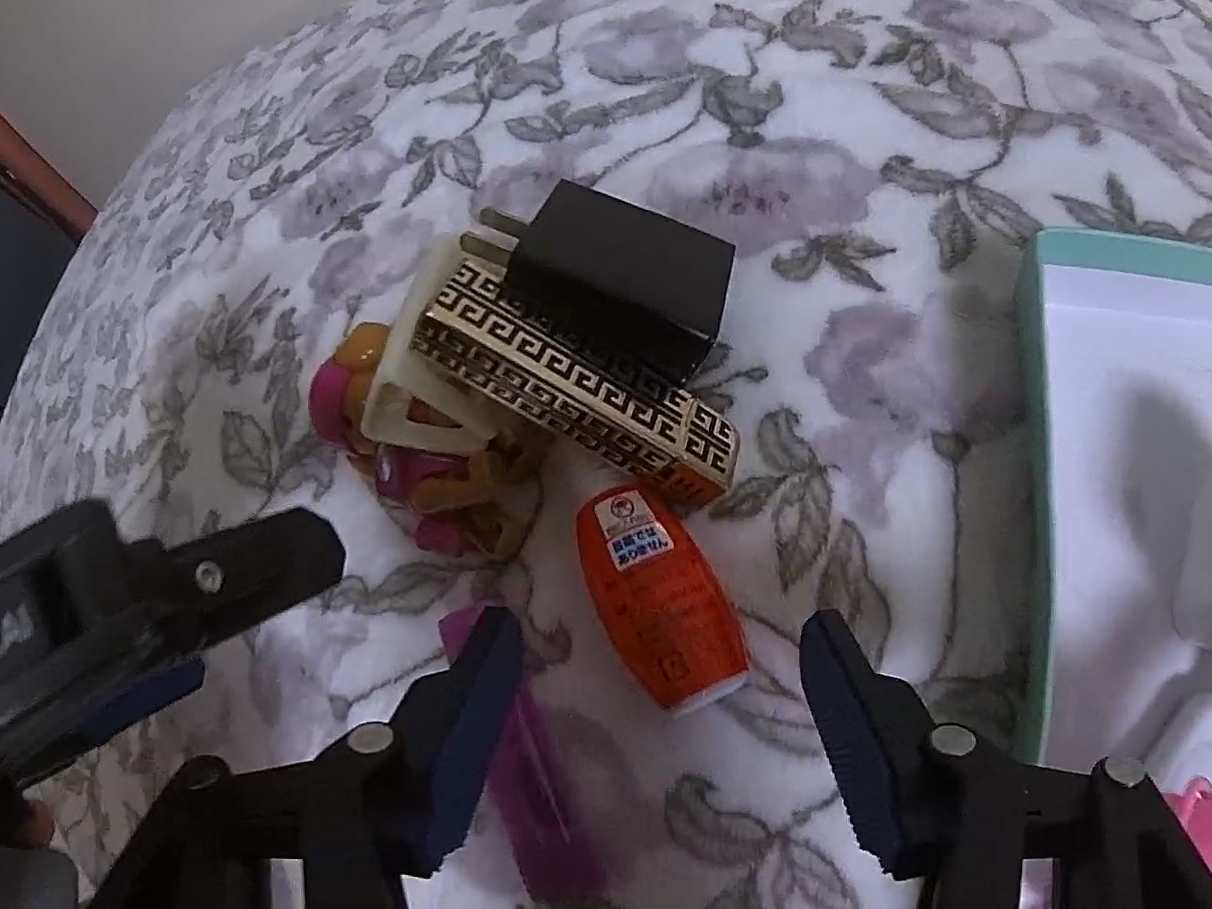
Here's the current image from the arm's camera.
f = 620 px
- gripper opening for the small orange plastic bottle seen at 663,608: 2.7 cm
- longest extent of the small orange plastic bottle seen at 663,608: 5.3 cm
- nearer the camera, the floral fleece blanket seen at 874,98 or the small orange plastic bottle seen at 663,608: The small orange plastic bottle
